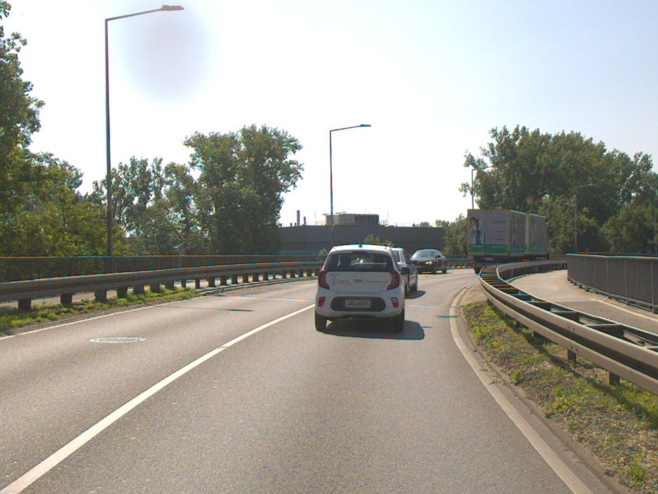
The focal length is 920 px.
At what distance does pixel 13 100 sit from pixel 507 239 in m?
36.6

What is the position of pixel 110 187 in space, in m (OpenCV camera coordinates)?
(-7.12, -1.87, 30.14)

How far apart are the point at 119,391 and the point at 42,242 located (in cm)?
1903

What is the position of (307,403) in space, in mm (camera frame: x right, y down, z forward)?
(-202, 1394, 8675)

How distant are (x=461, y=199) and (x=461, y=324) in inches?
1470

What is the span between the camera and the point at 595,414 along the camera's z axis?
24.2 feet

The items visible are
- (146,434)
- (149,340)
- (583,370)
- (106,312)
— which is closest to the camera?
(146,434)

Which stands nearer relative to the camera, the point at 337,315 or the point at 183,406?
the point at 183,406

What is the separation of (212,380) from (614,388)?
4.23 metres

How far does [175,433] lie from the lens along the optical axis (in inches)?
284

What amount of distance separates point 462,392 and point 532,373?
3.11 feet

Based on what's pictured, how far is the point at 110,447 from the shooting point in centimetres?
676

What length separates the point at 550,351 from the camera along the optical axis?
1105 cm

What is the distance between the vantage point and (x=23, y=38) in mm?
22752

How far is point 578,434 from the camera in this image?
7079mm

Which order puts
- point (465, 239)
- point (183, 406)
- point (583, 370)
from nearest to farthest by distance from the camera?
1. point (183, 406)
2. point (583, 370)
3. point (465, 239)

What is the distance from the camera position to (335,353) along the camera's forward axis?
12.7 metres

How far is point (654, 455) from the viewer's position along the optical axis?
603cm

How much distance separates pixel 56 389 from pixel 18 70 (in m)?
14.0

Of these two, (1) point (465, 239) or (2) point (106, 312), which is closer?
(2) point (106, 312)

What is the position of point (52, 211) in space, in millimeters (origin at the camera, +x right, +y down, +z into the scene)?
(-9030, -1110, 30288)

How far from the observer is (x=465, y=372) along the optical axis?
10895 millimetres

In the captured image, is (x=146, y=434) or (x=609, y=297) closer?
(x=146, y=434)
